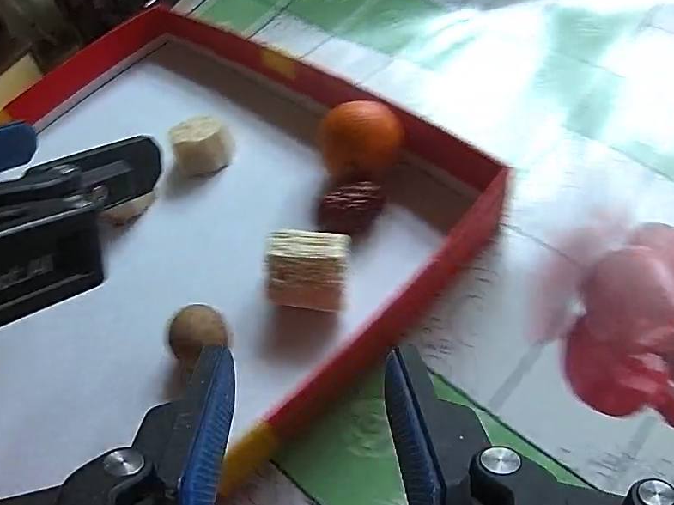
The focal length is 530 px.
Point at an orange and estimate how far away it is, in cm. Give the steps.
Location: (361, 135)
Endpoints: (319, 140), (403, 136)
Apparent span = √((403 − 319)² + (140 − 136)²) = 84 px
Actual span ≈ 3.4 cm
Distance = focal length × actual span ÷ apparent span = 530 × 3.4 ÷ 84 = 21.5 cm
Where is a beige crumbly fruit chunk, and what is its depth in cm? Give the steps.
Location: (307, 263)
Endpoints: (266, 264), (345, 274)
Apparent span = √((345 − 266)² + (274 − 264)²) = 80 px
Actual span ≈ 2.7 cm
Distance = focal length × actual span ÷ apparent span = 530 × 2.7 ÷ 80 = 17.9 cm
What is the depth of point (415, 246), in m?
0.200
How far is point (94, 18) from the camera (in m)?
1.490
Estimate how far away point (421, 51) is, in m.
0.285
